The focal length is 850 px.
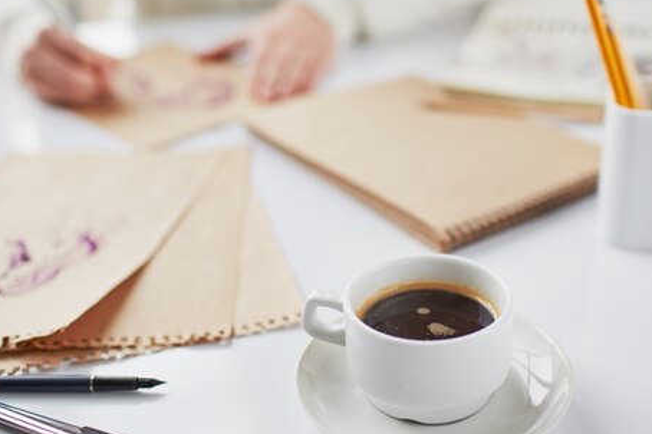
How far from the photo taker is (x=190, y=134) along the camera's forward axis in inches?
36.6

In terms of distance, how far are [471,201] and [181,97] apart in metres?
0.45

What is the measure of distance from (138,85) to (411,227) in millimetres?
502

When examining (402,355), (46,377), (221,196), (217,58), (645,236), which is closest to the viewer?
(402,355)

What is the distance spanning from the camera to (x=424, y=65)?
3.57 ft

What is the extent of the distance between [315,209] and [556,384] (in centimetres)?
32

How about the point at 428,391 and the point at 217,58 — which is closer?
the point at 428,391

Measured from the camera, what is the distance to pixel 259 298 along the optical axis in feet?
2.08

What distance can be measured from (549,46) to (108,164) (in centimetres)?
55

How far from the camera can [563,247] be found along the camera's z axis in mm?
682

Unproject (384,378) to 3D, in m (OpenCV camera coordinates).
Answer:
(0.03, 0.09, 0.47)

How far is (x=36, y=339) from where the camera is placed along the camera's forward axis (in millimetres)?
592

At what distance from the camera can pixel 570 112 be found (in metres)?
0.90

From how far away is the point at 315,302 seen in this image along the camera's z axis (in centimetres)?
51

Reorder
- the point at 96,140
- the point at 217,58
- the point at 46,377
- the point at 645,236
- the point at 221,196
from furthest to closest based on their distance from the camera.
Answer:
the point at 217,58 → the point at 96,140 → the point at 221,196 → the point at 645,236 → the point at 46,377

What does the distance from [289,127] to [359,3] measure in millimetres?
360

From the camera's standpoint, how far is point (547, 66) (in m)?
0.99

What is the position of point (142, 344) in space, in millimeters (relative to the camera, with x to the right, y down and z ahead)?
(-126, 87, 589)

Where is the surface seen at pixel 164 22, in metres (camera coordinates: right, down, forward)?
(-0.25, -0.30, 1.30)

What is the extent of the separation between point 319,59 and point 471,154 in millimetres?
340

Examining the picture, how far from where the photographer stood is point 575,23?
1.10 m

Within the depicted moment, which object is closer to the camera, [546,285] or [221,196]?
[546,285]

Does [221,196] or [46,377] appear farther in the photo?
[221,196]
